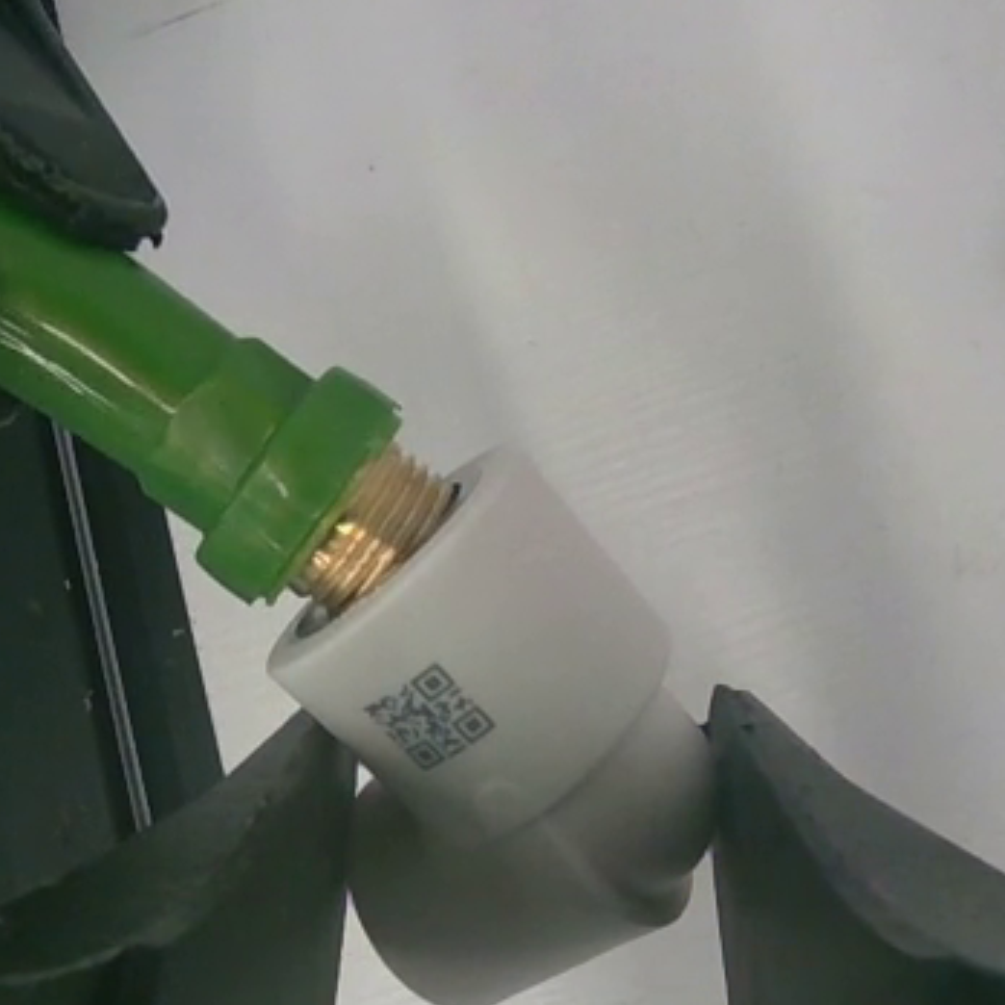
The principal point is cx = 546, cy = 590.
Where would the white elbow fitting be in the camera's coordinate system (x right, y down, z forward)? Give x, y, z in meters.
(-0.001, 0.024, 0.120)
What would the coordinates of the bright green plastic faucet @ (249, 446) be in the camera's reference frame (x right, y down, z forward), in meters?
(-0.029, -0.014, 0.109)
